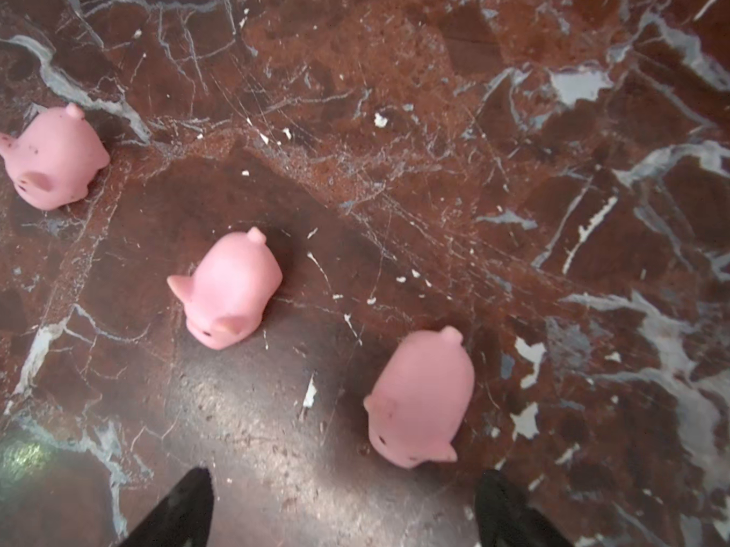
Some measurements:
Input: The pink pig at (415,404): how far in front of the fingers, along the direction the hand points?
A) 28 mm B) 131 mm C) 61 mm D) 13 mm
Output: A
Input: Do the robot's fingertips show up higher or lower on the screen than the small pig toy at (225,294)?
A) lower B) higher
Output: A
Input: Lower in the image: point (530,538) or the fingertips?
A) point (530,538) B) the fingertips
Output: A
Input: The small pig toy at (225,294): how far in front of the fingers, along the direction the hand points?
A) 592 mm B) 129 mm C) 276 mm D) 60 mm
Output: D
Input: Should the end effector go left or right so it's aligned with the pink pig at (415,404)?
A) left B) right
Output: B
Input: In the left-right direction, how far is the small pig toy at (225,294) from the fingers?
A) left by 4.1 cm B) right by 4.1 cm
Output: A
